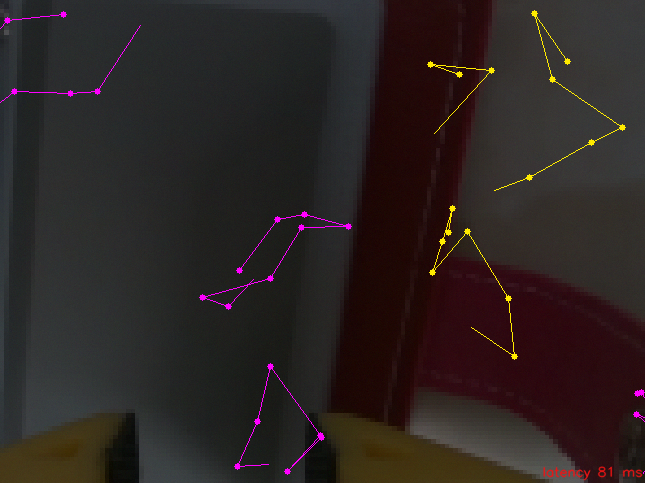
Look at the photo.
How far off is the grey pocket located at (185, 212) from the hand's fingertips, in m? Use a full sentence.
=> The grey pocket located at (185, 212) is located 0.033 m from the end effector's fingertips.
